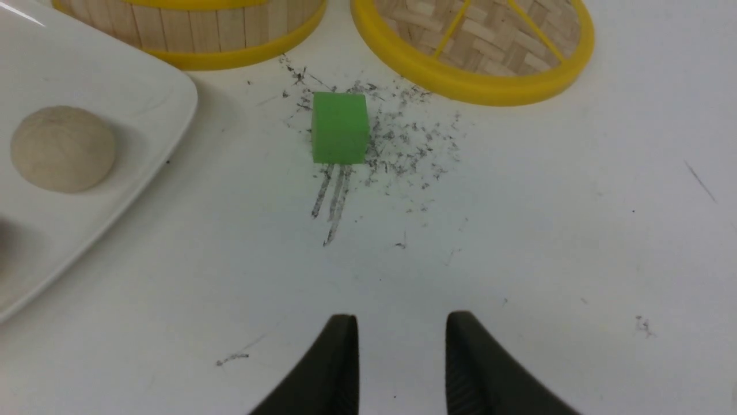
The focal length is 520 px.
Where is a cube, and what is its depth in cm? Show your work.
Location: (338, 108)
Opposite edges: (339, 164), (342, 93)
Span in pixels = √((342 - 339)² + (164 - 93)²) = 71 px
Actual span ≈ 4.7 cm
Depth = focal length × actual span / span in pixels = 520 × 4.7 / 71 = 34.4 cm
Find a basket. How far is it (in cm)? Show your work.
Location: (495, 52)
Opposite edges: (375, 52), (591, 52)
Span in pixels = 591 - 375 = 216 px
Actual span ≈ 18.7 cm
Depth = focal length × actual span / span in pixels = 520 × 18.7 / 216 = 45.0 cm
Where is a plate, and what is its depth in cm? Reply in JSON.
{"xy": [67, 67], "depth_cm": 35.7}
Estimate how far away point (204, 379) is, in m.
0.27
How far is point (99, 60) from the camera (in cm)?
36.1
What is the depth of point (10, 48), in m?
0.36
